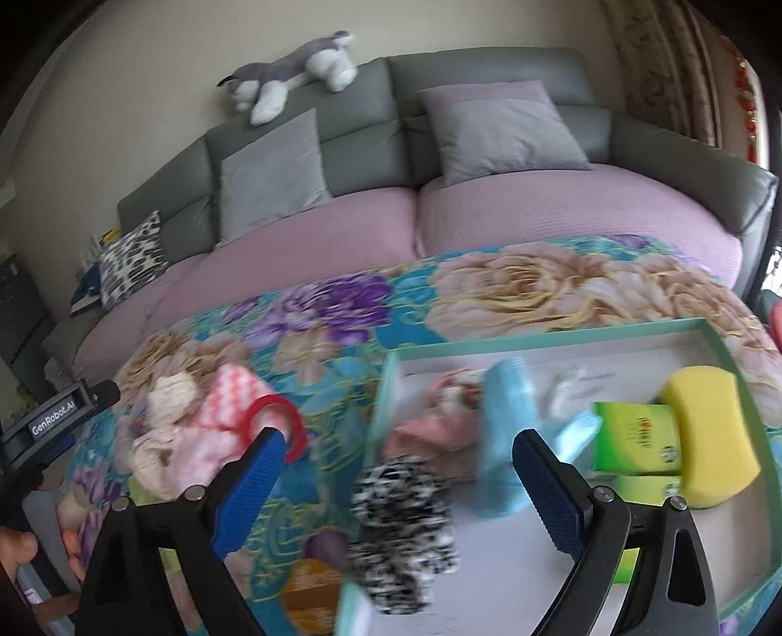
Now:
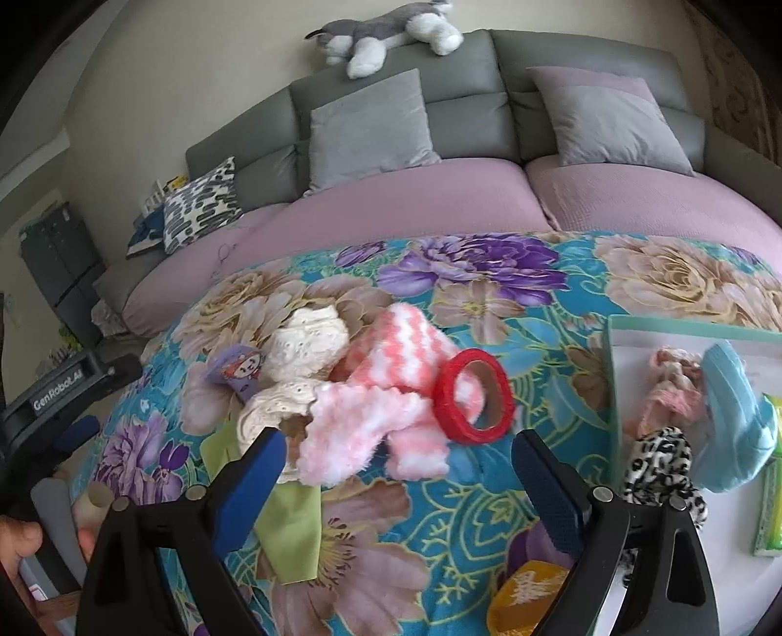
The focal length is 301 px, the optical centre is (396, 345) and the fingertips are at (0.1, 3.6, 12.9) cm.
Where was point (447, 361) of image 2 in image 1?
[251, 406]
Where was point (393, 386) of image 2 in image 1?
[214, 427]
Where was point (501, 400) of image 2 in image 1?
[296, 433]
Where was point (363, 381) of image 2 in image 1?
[197, 424]
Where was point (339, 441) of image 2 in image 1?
[183, 467]
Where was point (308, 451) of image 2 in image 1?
[169, 474]
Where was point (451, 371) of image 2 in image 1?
[249, 413]
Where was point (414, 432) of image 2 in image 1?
[231, 459]
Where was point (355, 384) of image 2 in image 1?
[194, 426]
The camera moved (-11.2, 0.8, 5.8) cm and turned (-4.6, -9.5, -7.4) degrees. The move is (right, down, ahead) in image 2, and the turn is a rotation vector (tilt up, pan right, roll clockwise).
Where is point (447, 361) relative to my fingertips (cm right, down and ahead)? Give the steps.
Match in image 1: (251, 406)
Lens distortion: too large to triangulate
Depth by eye ≈ 19.2 cm
Right of the camera = (x − centre x) × depth ÷ focal length = (447 − 396) × 19.2 ÷ 301 = 3.3 cm
Down from the camera = (y − centre y) × depth ÷ focal length = (361 − 345) × 19.2 ÷ 301 = 1.0 cm
From the fingertips = (right, down, depth) − fingertips = (3.3, 1.0, 19.2) − (0.1, 3.6, 12.9) = (3.2, -2.6, 6.3) cm
Would the fingertips close on that exact spot? no
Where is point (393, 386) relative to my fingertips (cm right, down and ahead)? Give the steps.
Match in image 1: (214, 427)
Lens distortion: too large to triangulate
Depth by eye ≈ 16.8 cm
Right of the camera = (x − centre x) × depth ÷ focal length = (393 − 396) × 16.8 ÷ 301 = -0.2 cm
Down from the camera = (y − centre y) × depth ÷ focal length = (386 − 345) × 16.8 ÷ 301 = 2.3 cm
From the fingertips = (right, down, depth) − fingertips = (-0.2, 2.3, 16.8) − (0.1, 3.6, 12.9) = (-0.3, -1.3, 3.9) cm
Would the fingertips close on that exact spot? no
